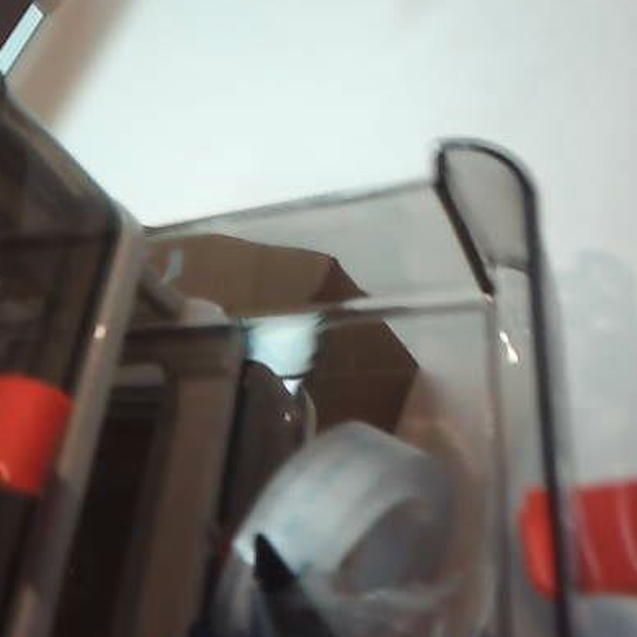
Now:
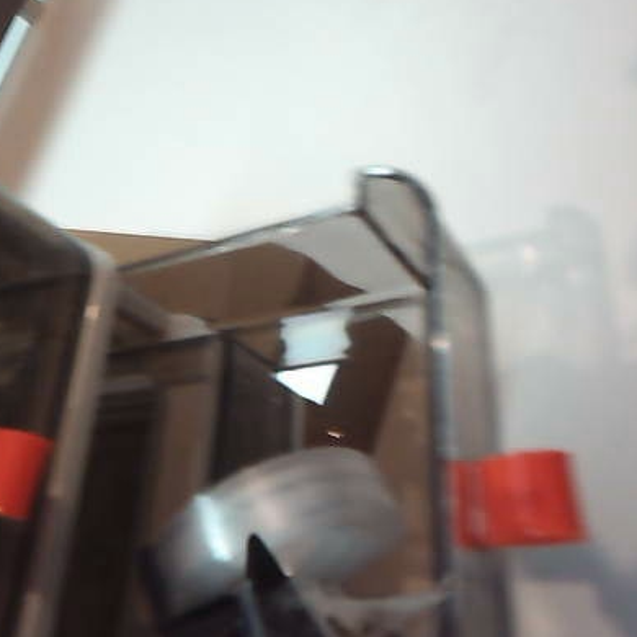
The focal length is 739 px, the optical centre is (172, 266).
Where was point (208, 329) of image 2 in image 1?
[226, 318]
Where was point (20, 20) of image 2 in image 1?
[35, 9]
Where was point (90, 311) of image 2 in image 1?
[114, 274]
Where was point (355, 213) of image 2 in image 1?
[430, 185]
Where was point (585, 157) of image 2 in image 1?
[619, 202]
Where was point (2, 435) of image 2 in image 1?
[15, 383]
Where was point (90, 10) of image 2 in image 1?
[111, 10]
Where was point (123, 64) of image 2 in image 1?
[139, 66]
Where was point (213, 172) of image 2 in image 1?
[222, 181]
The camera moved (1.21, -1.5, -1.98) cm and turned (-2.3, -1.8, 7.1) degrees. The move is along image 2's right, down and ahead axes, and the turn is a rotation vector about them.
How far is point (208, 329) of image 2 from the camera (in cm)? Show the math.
In image 1: (226, 318)
Lens distortion: small
With the camera's turn undone = (226, 318) rotated by (2.3, 1.8, -7.1) degrees = (253, 280)
Shift in y = 280 - 329 = -49 px
Pixels from centre = 280 - 266 = 14 px
Depth = (focal length * move down - pixels from centre * move ahead) / shift = (739 * (-1.5) - 14 * (-1.98)) / (-49) = (-1108.5 - (-27.72)) / (-49) = -1080.78 / (-49) = 22.1 cm
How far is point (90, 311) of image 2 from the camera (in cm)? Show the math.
In image 1: (114, 274)
Lens distortion: small
With the camera's turn undone = (114, 274) rotated by (2.3, 1.8, -7.1) degrees = (137, 250)
Shift in y = 250 - 311 = -61 px
Pixels from centre = 250 - 266 = -16 px
Depth = (focal length * move down - pixels from centre * move ahead) / shift = (739 * (-1.5) - (-16) * (-1.98)) / (-61) = (-1108.5 - 31.68) / (-61) = -1140.18 / (-61) = 18.7 cm
